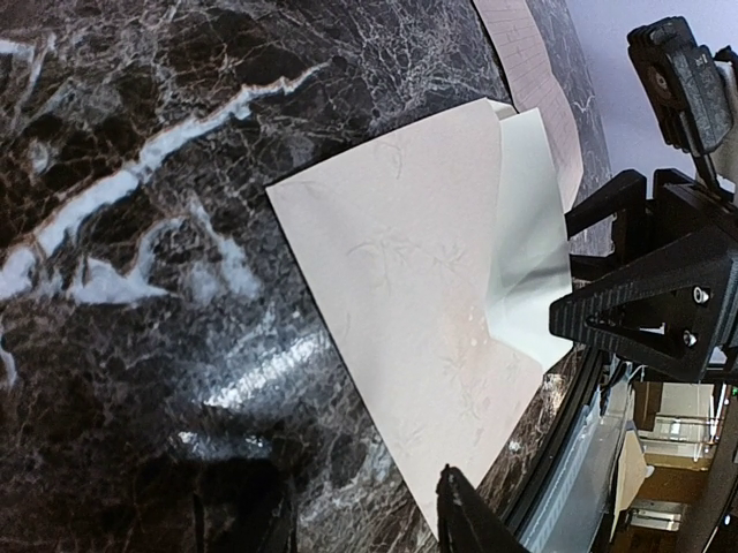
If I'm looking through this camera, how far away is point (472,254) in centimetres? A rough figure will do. 16
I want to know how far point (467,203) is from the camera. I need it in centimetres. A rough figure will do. 16
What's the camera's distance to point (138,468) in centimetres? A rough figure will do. 7
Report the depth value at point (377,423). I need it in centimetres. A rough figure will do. 12
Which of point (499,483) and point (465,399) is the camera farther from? point (499,483)
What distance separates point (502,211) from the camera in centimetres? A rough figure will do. 17
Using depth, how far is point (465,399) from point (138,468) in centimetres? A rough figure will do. 13
